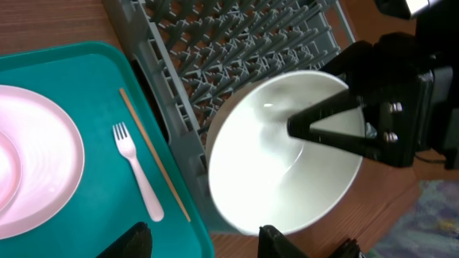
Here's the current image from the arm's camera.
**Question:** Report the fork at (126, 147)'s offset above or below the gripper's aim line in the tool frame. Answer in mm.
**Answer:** The up/down move of the end effector in its own frame that lines it up with the fork at (126, 147) is 106 mm down.

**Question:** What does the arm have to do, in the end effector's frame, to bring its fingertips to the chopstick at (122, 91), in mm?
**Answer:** Shift 132 mm left, 34 mm down and 333 mm forward.

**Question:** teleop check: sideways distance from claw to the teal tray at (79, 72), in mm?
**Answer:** That's 191 mm left.

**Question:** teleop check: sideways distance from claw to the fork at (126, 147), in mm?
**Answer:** That's 120 mm left.

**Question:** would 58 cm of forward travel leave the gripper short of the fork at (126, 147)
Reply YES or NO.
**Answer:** NO

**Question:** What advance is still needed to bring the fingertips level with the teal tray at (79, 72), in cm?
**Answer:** About 32.3 cm.

